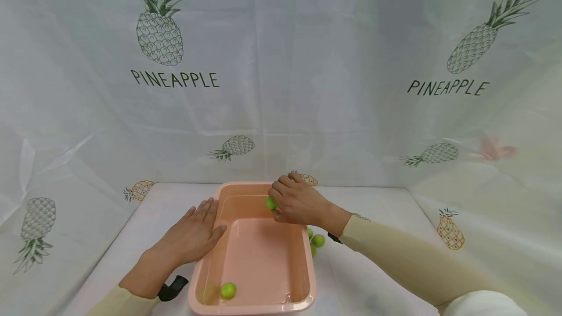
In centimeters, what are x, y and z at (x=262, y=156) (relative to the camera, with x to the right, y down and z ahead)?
(-5.8, -0.5, 64.1)

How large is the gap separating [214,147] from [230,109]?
160mm

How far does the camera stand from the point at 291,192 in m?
0.430

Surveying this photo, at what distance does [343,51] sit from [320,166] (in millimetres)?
399

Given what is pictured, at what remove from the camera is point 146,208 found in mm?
679

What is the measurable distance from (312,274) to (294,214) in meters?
0.125

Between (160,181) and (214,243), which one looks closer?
(214,243)

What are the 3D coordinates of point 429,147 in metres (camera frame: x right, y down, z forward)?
(0.446, -0.036, 0.599)

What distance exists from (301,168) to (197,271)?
0.442 meters

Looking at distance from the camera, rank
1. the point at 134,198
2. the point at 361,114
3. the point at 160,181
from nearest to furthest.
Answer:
1. the point at 361,114
2. the point at 134,198
3. the point at 160,181

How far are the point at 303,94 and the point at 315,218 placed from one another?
0.315 m

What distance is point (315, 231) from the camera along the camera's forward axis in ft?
1.992

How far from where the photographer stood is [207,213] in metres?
0.453

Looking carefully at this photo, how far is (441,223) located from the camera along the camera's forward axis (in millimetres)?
635

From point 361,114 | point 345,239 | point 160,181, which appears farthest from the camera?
point 160,181

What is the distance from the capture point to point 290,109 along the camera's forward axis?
509 millimetres

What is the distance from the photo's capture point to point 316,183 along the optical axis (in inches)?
30.13

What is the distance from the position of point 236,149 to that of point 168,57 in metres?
0.303

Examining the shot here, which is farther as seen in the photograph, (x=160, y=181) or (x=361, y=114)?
(x=160, y=181)

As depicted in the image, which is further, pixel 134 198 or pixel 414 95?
pixel 134 198

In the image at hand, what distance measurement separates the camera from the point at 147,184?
0.734m

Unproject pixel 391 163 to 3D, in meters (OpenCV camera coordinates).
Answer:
(0.372, 0.022, 0.674)

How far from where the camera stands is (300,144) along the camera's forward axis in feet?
1.982
